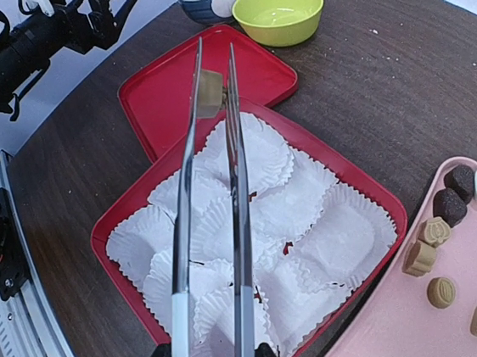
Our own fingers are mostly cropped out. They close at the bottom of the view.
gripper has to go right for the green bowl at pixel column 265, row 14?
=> Yes
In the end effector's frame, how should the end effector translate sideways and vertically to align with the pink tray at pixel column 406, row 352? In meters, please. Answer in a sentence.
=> The sideways and vertical offset from the gripper's axis to the pink tray at pixel column 406, row 352 is 0.148 m to the right and 0.084 m down.
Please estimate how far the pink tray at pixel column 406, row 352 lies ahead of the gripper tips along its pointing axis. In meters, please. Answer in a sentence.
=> The remaining forward travel before the fingers are even with the pink tray at pixel column 406, row 352 is 0.041 m.
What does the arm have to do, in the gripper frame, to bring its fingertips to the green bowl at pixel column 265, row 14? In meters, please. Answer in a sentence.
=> The hand-frame displacement from the fingertips to the green bowl at pixel column 265, row 14 is 0.073 m to the right, 0.188 m up and 0.345 m forward.
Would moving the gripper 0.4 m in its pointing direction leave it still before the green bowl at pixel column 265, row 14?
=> No
